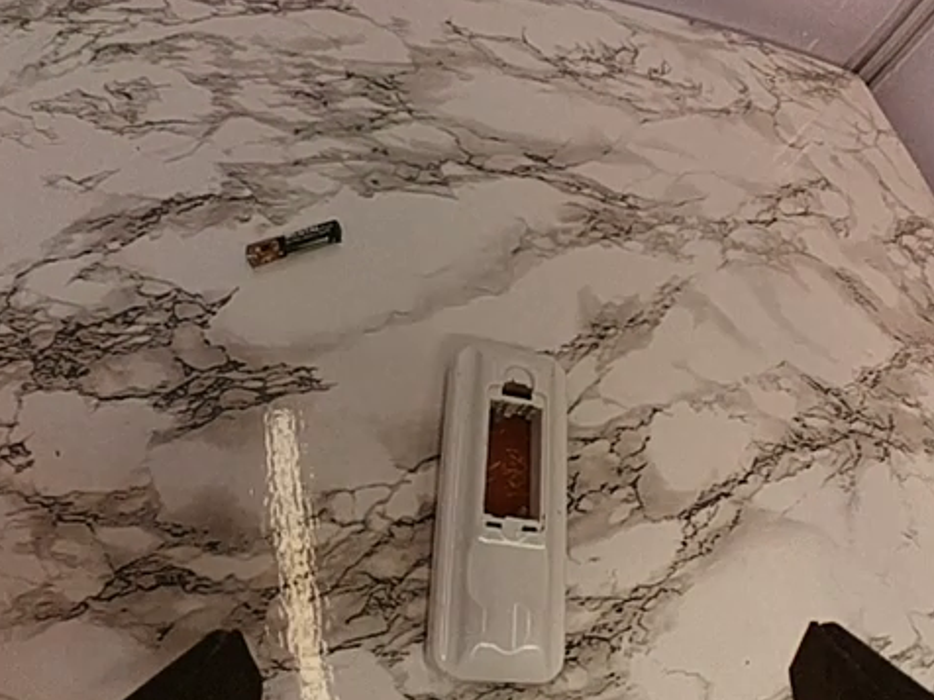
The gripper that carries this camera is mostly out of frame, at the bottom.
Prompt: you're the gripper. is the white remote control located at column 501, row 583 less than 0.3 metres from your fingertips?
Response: Yes

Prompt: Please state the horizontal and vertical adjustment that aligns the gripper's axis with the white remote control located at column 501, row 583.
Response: Left: 0.008 metres, down: 0.083 metres

